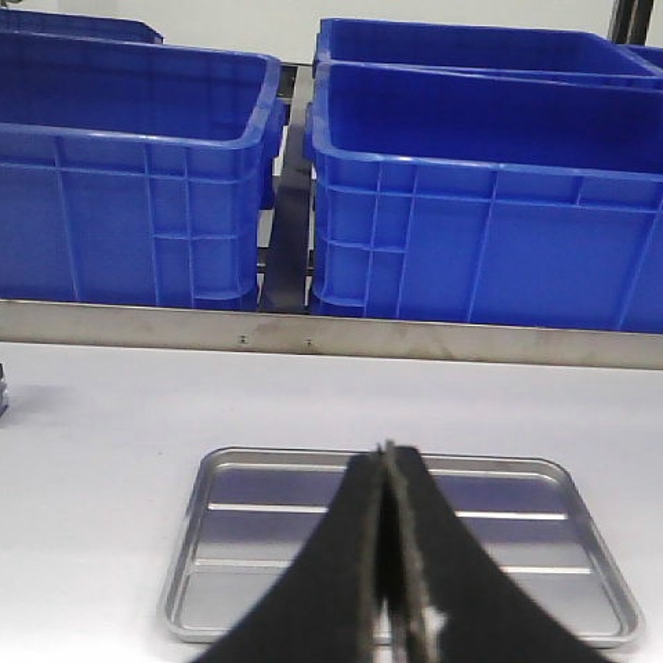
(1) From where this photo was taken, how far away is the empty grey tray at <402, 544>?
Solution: 85 mm
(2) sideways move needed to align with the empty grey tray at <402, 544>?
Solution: Right by 1 mm
